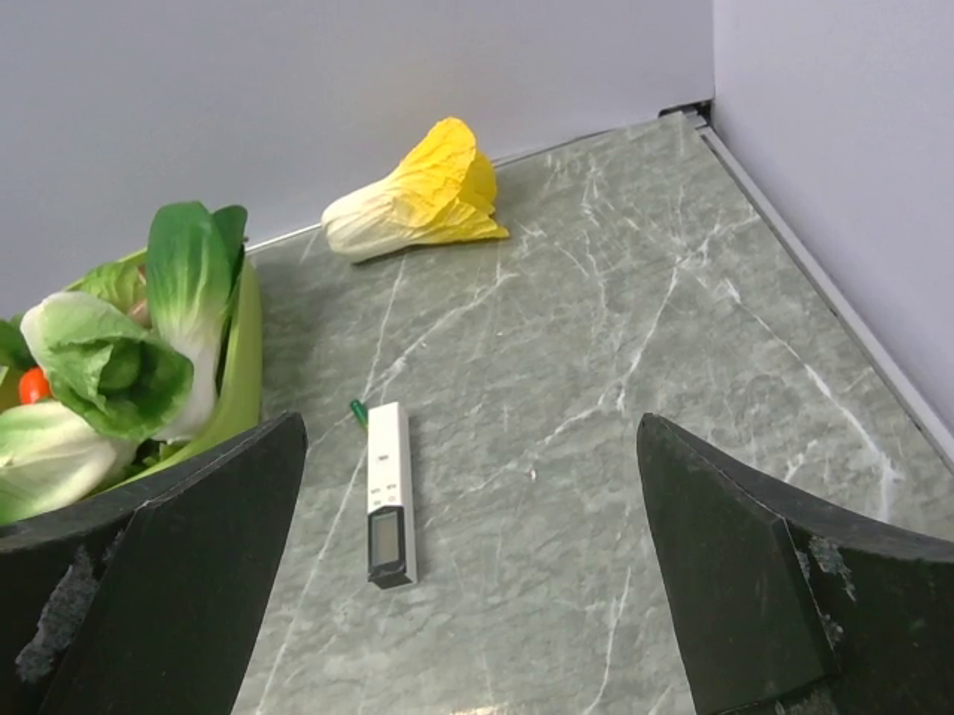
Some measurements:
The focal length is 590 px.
**Question:** Is the green bowl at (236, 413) located at the right of the gripper, in this picture?
**Answer:** no

**Question:** Give the along-axis distance from the fingertip plane to the green bowl. I need it in millimetres. Reply in plain English.
**Answer:** About 199mm.

